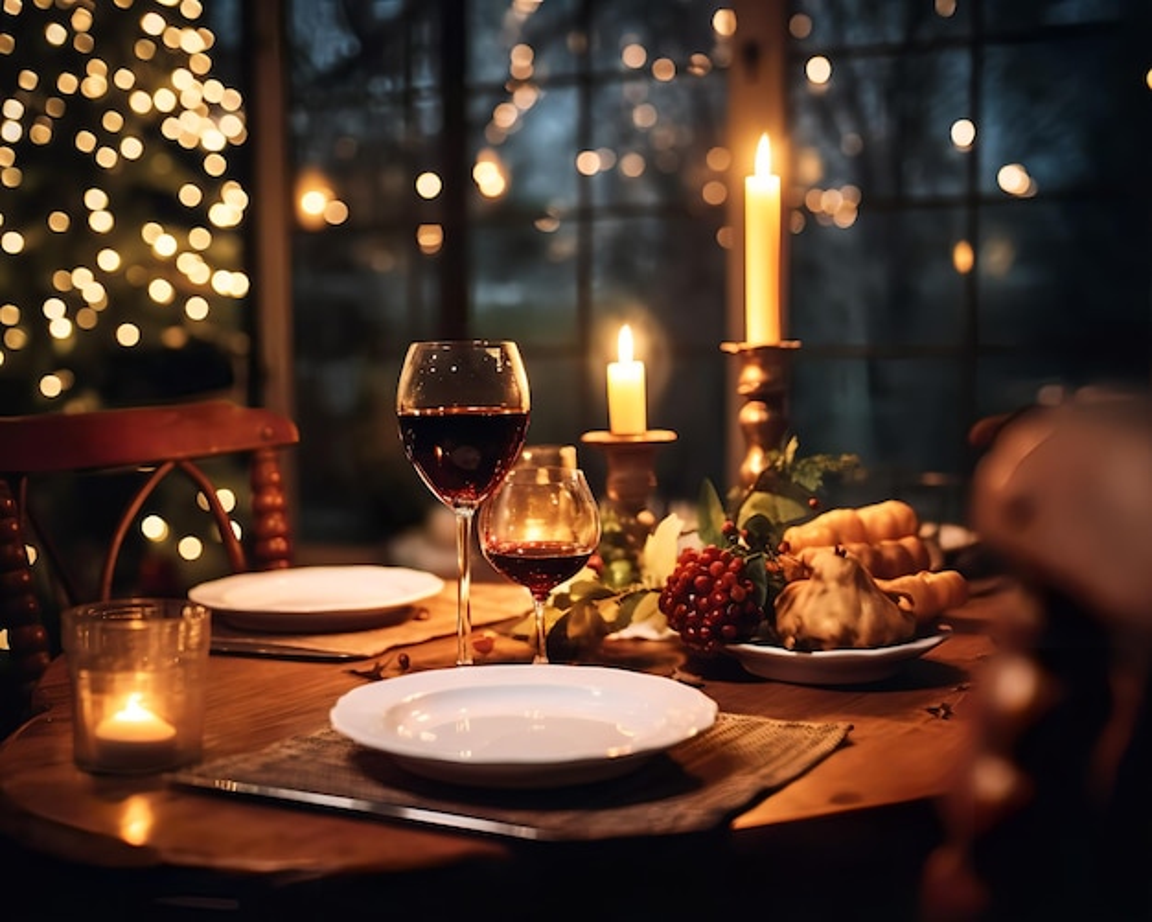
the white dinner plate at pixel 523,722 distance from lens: 147 centimetres
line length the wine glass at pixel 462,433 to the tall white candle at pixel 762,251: 33 centimetres
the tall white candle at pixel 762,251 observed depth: 185 centimetres
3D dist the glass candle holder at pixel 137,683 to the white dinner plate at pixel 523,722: 26 centimetres
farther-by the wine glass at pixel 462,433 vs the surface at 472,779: 36 centimetres
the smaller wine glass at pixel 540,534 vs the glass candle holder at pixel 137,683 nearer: the glass candle holder
